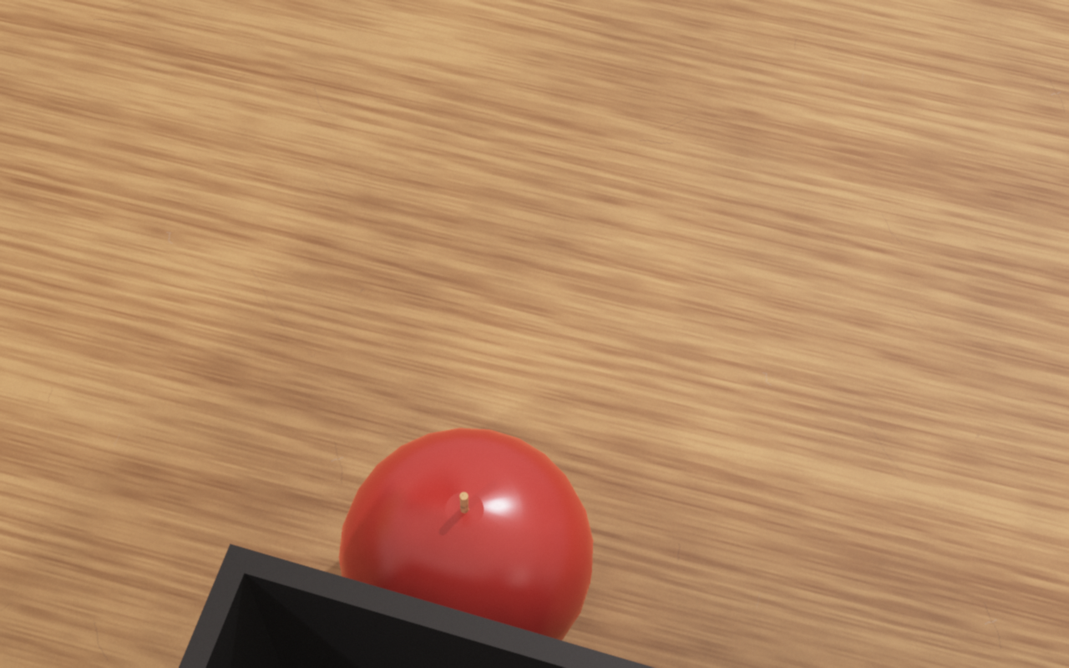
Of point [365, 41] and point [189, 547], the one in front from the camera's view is point [189, 547].
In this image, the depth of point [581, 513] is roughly 0.495 metres.
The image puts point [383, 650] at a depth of 0.437 metres.
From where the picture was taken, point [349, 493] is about 0.554 metres away.
